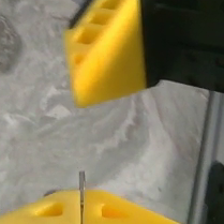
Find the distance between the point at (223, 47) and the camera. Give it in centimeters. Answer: 22cm
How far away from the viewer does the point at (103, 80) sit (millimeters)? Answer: 194mm
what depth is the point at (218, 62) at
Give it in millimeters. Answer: 220mm
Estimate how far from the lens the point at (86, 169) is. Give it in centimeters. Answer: 51cm
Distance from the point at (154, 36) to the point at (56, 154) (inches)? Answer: 12in
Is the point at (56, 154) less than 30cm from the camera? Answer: No
